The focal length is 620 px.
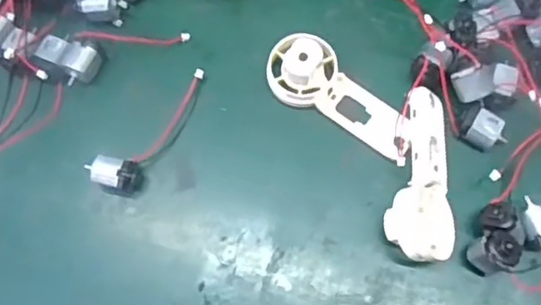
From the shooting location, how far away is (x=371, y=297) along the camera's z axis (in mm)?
329

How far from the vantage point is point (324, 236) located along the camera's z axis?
1.114 feet

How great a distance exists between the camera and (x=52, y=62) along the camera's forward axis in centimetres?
36.1

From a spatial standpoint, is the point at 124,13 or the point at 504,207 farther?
the point at 124,13

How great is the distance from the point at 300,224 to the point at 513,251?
0.111m

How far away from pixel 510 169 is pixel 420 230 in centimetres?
6.7

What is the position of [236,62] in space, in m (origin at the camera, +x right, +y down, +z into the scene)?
(-0.020, -0.053, 0.372)

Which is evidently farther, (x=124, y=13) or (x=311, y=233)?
(x=124, y=13)

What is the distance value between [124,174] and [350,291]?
136 millimetres

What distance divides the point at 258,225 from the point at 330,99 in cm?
8.3

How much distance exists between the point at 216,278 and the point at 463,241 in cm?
13.5

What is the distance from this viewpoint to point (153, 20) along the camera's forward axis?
38.0 cm

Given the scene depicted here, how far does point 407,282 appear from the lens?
0.330m

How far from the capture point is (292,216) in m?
0.344

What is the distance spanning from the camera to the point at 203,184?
1.153 ft

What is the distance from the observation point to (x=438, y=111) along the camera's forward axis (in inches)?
13.51

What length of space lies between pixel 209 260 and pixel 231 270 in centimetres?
1.3

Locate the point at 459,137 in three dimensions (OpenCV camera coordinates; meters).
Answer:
(0.107, -0.009, 0.347)

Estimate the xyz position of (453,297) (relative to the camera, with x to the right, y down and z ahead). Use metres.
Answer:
(0.098, 0.077, 0.327)

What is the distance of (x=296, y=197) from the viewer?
0.347 metres
